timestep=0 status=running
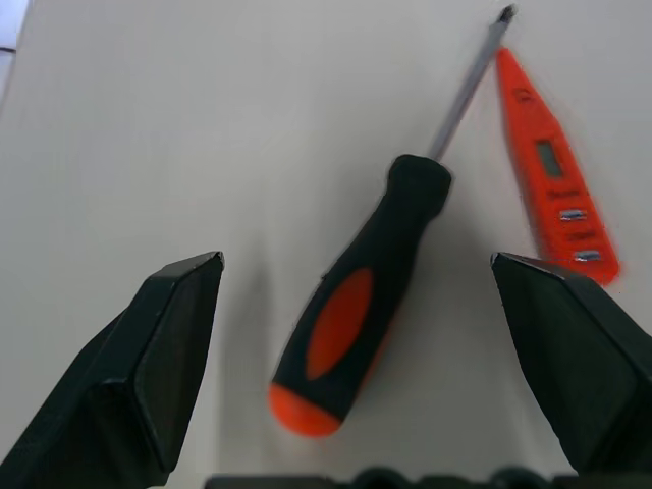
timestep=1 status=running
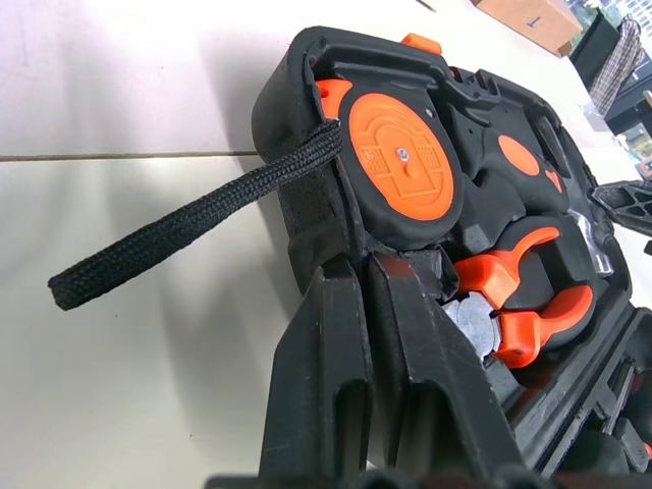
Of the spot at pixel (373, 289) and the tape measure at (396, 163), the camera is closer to the spot at pixel (373, 289).
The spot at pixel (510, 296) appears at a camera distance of 15.8cm.
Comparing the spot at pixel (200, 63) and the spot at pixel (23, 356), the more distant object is the spot at pixel (200, 63).
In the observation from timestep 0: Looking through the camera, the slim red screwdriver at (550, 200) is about 12.6cm away.
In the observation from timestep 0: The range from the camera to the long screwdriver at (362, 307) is 11.0cm.
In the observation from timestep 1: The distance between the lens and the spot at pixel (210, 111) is 14.3cm.
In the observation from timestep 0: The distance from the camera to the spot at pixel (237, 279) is 13.3cm.
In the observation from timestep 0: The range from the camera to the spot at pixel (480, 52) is 16.1cm.
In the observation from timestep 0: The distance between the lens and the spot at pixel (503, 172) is 13.9cm.
